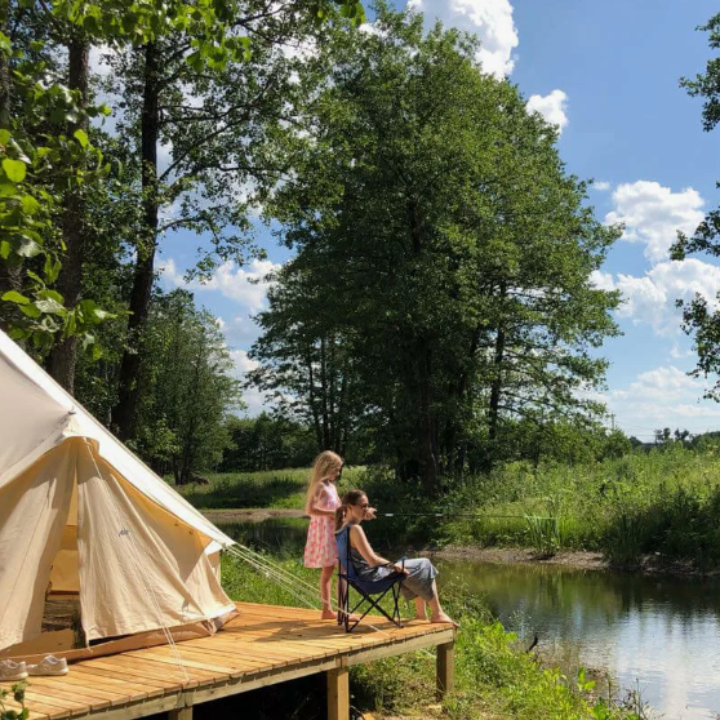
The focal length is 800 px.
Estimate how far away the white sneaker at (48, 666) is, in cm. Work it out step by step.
Edges: (28, 667), (69, 667)
Real span across the view ≈ 27.1 cm
Span in the image = 69 - 28 = 41 px
Distance = focal length * real span / span in the image = 800 * 27.1 / 41 = 528.8 cm
